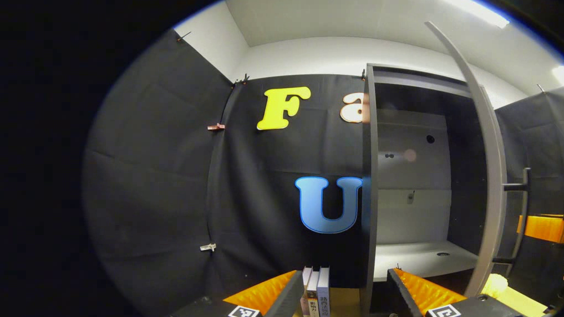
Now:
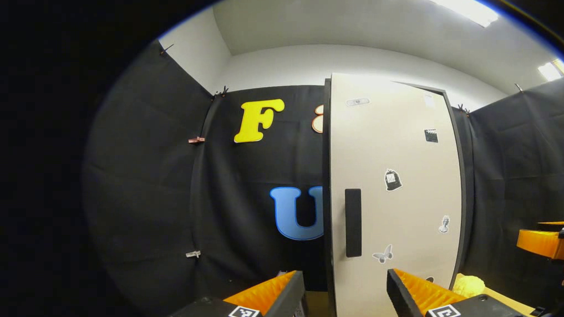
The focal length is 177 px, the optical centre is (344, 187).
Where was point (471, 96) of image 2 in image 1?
[494, 93]
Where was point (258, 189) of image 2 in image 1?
[283, 178]
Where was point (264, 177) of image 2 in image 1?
[289, 166]
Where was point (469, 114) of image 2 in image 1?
[494, 111]
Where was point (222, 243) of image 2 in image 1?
[240, 235]
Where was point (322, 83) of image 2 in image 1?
[349, 73]
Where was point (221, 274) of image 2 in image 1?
[237, 268]
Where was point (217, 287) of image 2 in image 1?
[231, 283]
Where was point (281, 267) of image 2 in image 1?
[304, 262]
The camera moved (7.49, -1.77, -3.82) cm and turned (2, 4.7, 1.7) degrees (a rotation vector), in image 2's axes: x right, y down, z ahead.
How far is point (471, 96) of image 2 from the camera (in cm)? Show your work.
In image 1: (494, 93)
Lens distortion: too large to triangulate
Depth ≈ 116.3 cm
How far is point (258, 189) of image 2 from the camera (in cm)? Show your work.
In image 1: (283, 178)
Lens distortion: too large to triangulate
Depth ≈ 84.0 cm
